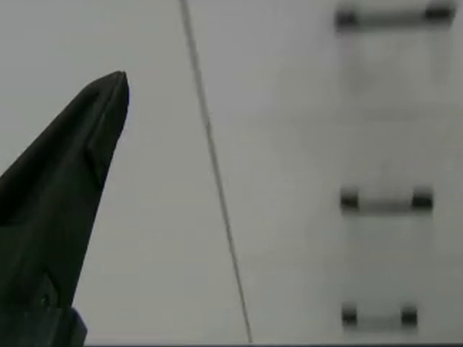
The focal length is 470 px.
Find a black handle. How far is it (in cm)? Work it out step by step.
Location: (354, 205)
Edge pixels: (340, 200), (433, 200)
Span in pixels = 433 - 340 = 93 px
Real span: about 10.0 cm
Depth = focal length * real span / span in pixels = 470 * 10.0 / 93 = 50.5 cm
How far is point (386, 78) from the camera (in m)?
0.43
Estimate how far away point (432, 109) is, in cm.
44.4
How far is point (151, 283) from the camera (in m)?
0.59
